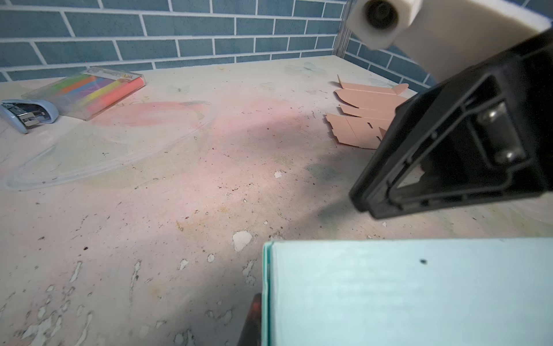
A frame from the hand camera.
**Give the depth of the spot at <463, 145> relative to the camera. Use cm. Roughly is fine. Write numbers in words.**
Eleven centimetres.

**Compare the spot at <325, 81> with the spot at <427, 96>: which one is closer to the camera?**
The spot at <427, 96>.

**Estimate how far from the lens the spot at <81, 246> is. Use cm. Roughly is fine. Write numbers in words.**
Seventeen centimetres.

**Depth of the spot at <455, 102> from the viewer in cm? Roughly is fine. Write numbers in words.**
Ten centimetres.

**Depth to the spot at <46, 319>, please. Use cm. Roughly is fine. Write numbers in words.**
Fourteen centimetres.

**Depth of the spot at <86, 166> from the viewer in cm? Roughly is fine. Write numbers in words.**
Twenty-three centimetres.

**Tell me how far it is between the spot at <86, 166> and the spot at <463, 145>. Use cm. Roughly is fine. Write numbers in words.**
Thirty-five centimetres.

